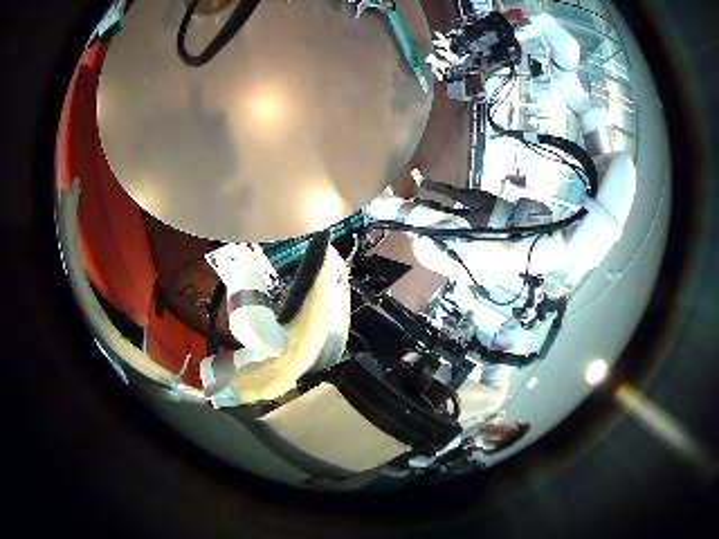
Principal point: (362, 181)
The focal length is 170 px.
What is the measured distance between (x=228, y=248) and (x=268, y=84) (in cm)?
35.9

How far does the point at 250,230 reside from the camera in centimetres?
28.5

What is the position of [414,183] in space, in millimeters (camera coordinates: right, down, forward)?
(597, 5, 1891)

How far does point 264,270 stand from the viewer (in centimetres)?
37.5

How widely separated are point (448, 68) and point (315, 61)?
26.7 cm

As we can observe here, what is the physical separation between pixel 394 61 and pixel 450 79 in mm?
182

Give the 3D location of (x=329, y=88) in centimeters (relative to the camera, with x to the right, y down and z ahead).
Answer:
(-6.7, -19.0, 31.4)

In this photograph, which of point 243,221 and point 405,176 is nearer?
point 243,221

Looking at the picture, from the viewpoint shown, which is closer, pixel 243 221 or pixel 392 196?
pixel 243 221

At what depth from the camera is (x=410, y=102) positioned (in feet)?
1.50

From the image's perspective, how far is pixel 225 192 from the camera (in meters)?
0.24

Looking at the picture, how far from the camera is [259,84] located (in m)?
0.24

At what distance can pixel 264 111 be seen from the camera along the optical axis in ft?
0.83

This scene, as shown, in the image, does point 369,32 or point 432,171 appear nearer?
point 369,32

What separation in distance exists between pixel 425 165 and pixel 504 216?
3.634 feet

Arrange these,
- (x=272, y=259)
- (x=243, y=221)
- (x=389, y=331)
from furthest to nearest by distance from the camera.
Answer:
1. (x=389, y=331)
2. (x=272, y=259)
3. (x=243, y=221)

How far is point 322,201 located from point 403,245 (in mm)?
1981

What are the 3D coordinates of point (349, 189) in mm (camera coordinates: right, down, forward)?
(-30, 17, 406)

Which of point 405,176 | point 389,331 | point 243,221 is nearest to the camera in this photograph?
point 243,221

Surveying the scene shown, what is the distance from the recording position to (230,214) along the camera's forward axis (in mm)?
257

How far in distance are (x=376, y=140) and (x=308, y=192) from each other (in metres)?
0.21

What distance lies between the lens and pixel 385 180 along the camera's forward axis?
47.3 centimetres

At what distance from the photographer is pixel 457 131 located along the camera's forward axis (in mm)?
2308
